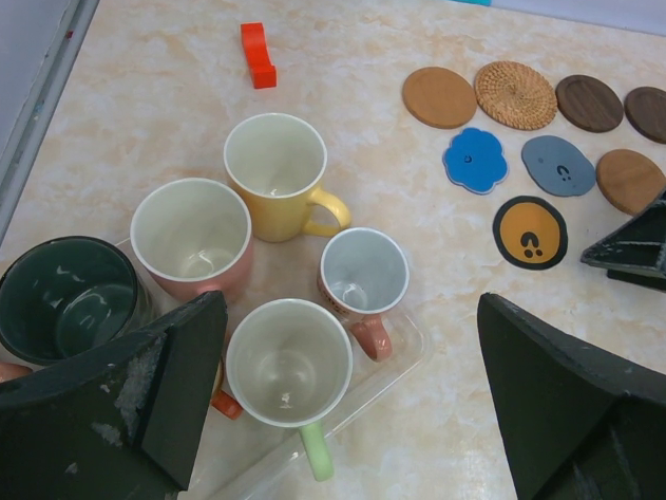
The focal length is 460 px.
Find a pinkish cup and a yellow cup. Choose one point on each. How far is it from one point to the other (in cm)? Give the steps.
Pinkish cup: at (190, 227), depth ≈ 38.0 cm
Yellow cup: at (273, 150), depth ≈ 40.4 cm
Offset in the image plane ≈ 9.5 cm
Depth offset = 40.4 - 38.0 = 2.4 cm
Distance = sqrt(offset in the image plane^2 + depth offset^2) = sqrt(9.5^2 + 2.4^2) = 9.8 cm
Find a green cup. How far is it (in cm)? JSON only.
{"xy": [72, 299], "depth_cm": 36.9}
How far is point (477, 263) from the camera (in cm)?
45.9
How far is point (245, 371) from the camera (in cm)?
30.4
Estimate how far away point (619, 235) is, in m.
0.41
